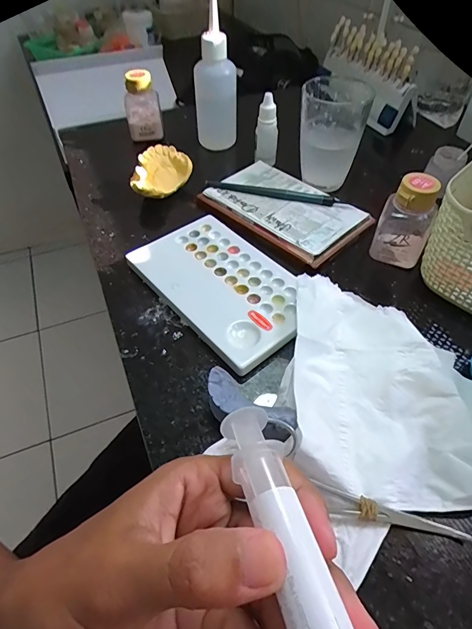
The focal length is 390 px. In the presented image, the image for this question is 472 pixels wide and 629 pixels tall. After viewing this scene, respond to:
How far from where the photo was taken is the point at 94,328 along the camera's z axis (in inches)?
55.54

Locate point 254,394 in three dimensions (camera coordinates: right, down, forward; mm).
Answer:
(13, 54, 262)

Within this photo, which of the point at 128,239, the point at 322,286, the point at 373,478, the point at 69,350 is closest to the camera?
the point at 373,478

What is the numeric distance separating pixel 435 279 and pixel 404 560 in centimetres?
20.0

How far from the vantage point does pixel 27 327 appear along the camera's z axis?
4.176ft

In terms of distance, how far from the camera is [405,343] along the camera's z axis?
0.867 feet

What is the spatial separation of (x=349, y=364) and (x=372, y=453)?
0.196 ft

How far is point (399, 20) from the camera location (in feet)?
1.796

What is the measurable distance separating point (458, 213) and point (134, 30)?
2.356 ft

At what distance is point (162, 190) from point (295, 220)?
0.137 meters

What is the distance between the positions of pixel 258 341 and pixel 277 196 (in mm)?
175

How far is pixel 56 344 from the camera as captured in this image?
1373mm

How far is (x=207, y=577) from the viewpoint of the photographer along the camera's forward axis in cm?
11.1

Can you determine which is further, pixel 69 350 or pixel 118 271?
pixel 69 350

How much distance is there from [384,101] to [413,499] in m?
0.474

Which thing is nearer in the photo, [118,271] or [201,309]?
[201,309]

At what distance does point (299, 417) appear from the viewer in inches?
8.89

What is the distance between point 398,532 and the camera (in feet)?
0.683

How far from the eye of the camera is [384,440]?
0.778ft

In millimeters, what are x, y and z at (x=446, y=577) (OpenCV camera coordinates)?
(107, 133, 196)

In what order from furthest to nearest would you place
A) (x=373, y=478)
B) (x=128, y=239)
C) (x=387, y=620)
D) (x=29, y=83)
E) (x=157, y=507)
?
(x=29, y=83)
(x=128, y=239)
(x=373, y=478)
(x=387, y=620)
(x=157, y=507)

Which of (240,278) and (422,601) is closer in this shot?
(422,601)

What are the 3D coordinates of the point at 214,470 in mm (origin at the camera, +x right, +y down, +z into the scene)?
(-9, 67, 165)
